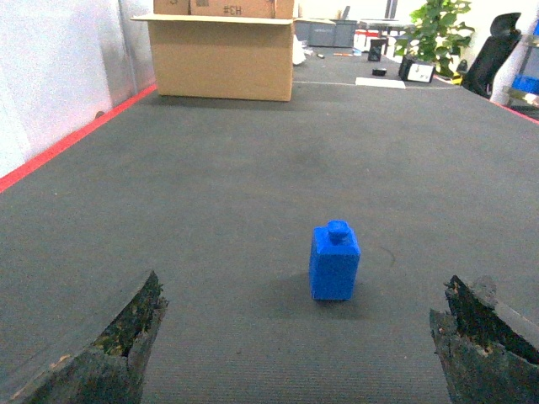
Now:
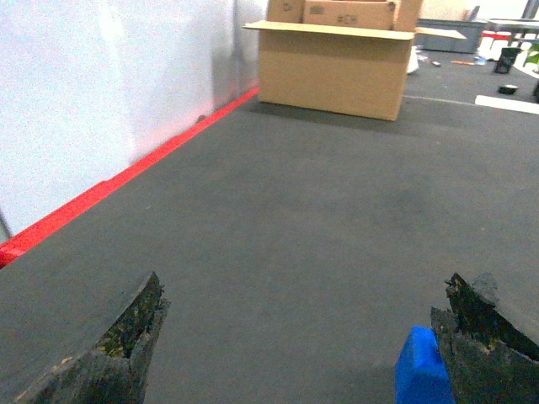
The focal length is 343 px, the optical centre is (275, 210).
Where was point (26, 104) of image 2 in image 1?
out of view
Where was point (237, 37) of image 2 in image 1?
[126, 33]
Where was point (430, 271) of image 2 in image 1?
[330, 204]
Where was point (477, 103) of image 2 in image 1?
[356, 83]
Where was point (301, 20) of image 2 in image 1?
[189, 12]
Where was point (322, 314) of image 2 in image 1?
[243, 248]
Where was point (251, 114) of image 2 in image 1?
[152, 107]
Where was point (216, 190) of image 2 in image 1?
[126, 172]
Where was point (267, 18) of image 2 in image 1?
[154, 11]
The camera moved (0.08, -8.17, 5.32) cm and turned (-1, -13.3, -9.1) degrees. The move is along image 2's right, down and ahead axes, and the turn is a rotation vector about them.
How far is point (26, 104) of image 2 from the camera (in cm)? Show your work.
In image 1: out of view, so can't triangulate
Estimated depth: about 51.2 cm
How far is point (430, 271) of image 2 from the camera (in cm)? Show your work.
In image 1: (330, 204)
Lens distortion: small
Without the rotation = (330, 204) rotated by (1, 13.3, 9.1) degrees = (417, 213)
Disparity in y = 213 - 271 = -58 px
Pixels from centre = 213 - 210 = 3 px
Depth = (focal length * move down - pixels from centre * move ahead) / disparity = (343 * (-8.17) - 3 * 5.32) / (-58) = (-2802.31 - 15.96) / (-58) = -2818.27 / (-58) = 48.6 cm
